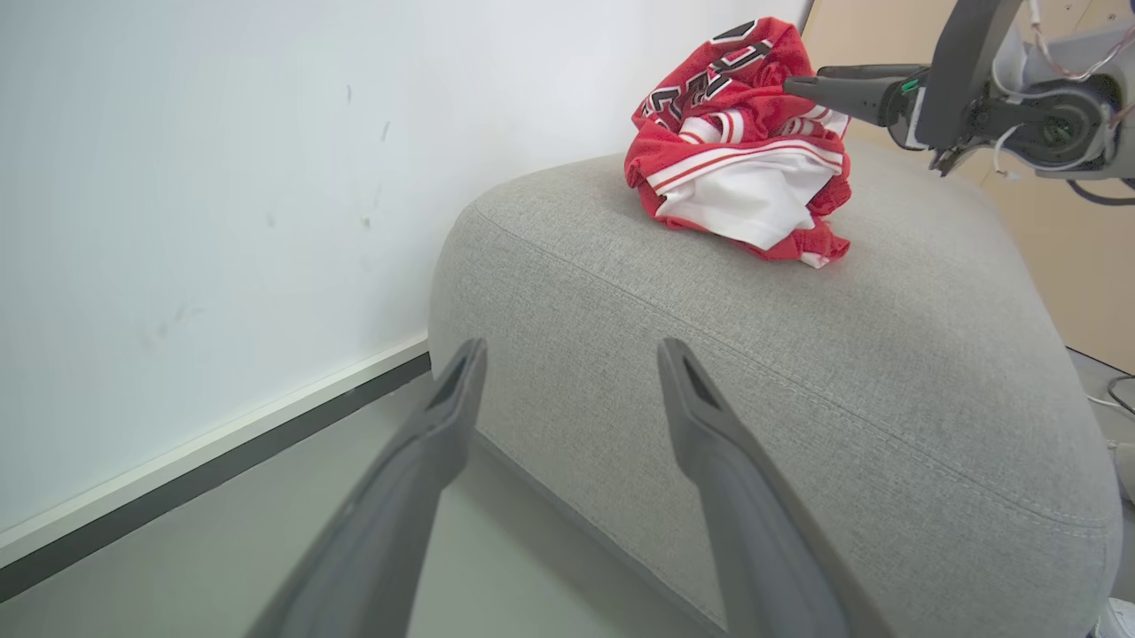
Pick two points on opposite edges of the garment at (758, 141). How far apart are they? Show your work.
Actual size ≈ 16.3 cm
Edges: (636, 137), (842, 144)
Apparent size = √((842 - 636)² + (144 - 137)²) = 206 px
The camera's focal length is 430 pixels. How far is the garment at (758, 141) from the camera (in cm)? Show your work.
Depth = focal length · actual size / apparent size = 430 · 16.3 / 206 = 34.0 cm
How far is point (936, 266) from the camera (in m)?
0.362
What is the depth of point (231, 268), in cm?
36.9
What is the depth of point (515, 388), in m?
0.376
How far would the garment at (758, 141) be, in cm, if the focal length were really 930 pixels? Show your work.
Depth = focal length · actual size / apparent size = 930 · 16.3 / 206 = 73.6 cm
